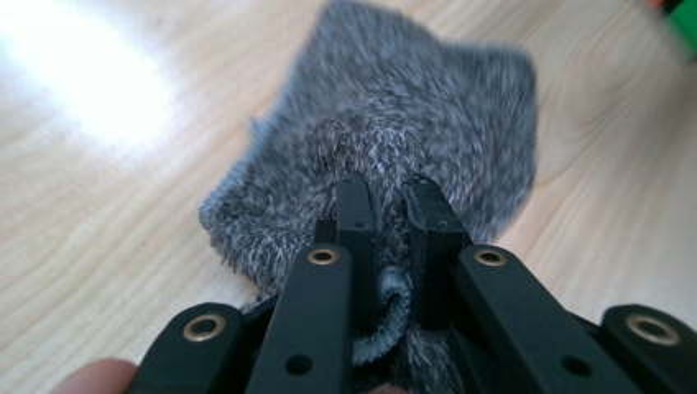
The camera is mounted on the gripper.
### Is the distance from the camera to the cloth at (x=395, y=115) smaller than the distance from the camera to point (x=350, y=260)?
No

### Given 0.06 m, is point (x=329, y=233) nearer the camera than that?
No

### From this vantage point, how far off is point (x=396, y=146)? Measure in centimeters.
12.1 cm

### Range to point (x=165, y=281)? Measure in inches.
5.0 in

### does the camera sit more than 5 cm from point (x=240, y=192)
Yes

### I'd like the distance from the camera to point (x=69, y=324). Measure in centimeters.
11.8 cm

